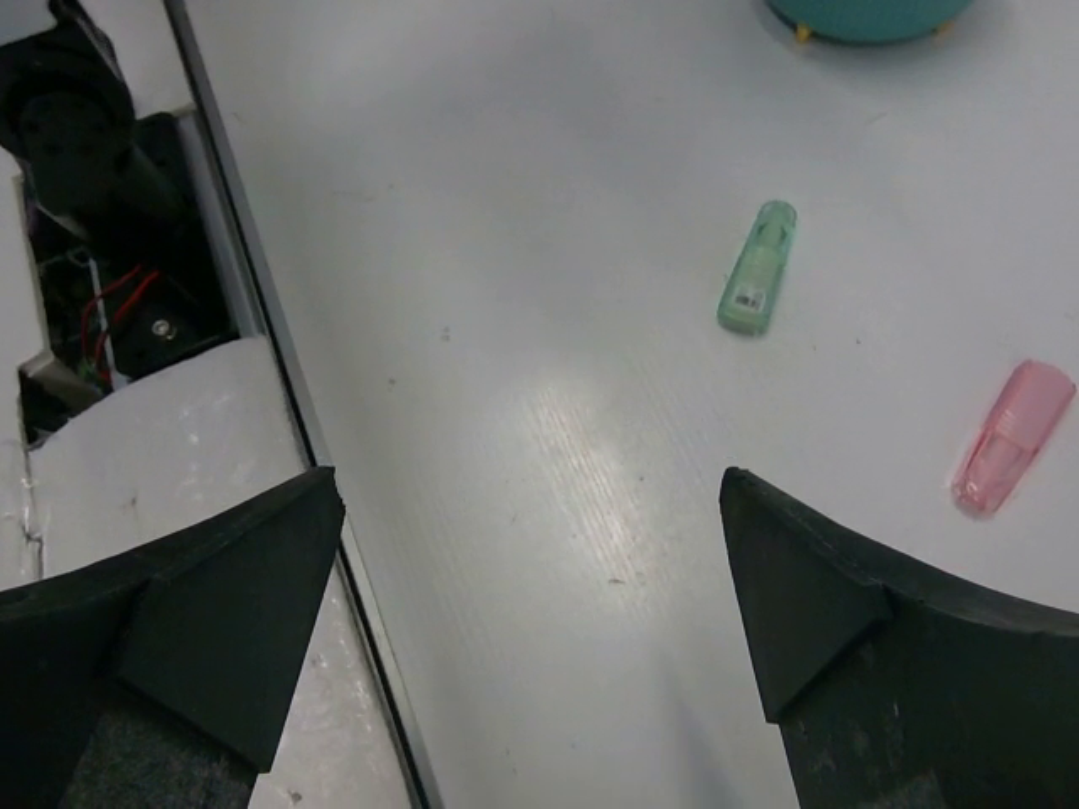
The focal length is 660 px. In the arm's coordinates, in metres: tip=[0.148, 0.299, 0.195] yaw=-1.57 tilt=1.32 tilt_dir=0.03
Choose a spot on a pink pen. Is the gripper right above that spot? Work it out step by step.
Pink pen: pixel (1036, 396)
Where the gripper would land: (582, 606)
Error right in the image ~ 0.222 m
Error up in the image ~ 0.093 m
Image right, in the arm's axes = (cos(yaw), sin(yaw)) = (cos(-1.57), sin(-1.57)) = (0.001, -1.000)
Image up, in the arm's axes = (-sin(yaw), cos(yaw)) = (1.000, 0.001)
Move = error right * image right + error up * image up = 0.222 * (0.001, -1.000) + 0.093 * (1.000, 0.001) = (0.093, -0.222) m
Target = tip + move = (0.148, 0.299) + (0.093, -0.222) = (0.241, 0.077) m
Distance to move = sqrt(0.093**2 + (-0.222)**2) = 0.241 m
Lined up (within 0.02 m)? 0.241 >= 0.02, so no
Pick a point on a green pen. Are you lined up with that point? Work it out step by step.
Green pen: pixel (751, 290)
Where the gripper would land: (582, 606)
Error right in the image ~ 0.094 m
Error up in the image ~ 0.159 m
Image right, in the arm's axes = (cos(yaw), sin(yaw)) = (cos(-1.57), sin(-1.57)) = (0.001, -1.000)
Image up, in the arm's axes = (-sin(yaw), cos(yaw)) = (1.000, 0.001)
Move = error right * image right + error up * image up = 0.094 * (0.001, -1.000) + 0.159 * (1.000, 0.001) = (0.159, -0.094) m
Target = tip + move = (0.148, 0.299) + (0.159, -0.094) = (0.307, 0.205) m
Distance to move = sqrt(0.159**2 + (-0.094)**2) = 0.185 m
Lined up (within 0.02 m)? 0.185 >= 0.02, so no
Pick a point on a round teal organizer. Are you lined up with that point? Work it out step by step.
Round teal organizer: pixel (860, 32)
Where the gripper would land: (582, 606)
Error right in the image ~ 0.180 m
Error up in the image ~ 0.336 m
Image right, in the arm's axes = (cos(yaw), sin(yaw)) = (cos(-1.57), sin(-1.57)) = (0.001, -1.000)
Image up, in the arm's axes = (-sin(yaw), cos(yaw)) = (1.000, 0.001)
Move = error right * image right + error up * image up = 0.180 * (0.001, -1.000) + 0.336 * (1.000, 0.001) = (0.336, -0.180) m
Target = tip + move = (0.148, 0.299) + (0.336, -0.180) = (0.484, 0.119) m
Distance to move = sqrt(0.336**2 + (-0.180)**2) = 0.381 m
Lined up (within 0.02 m)? 0.381 >= 0.02, so no
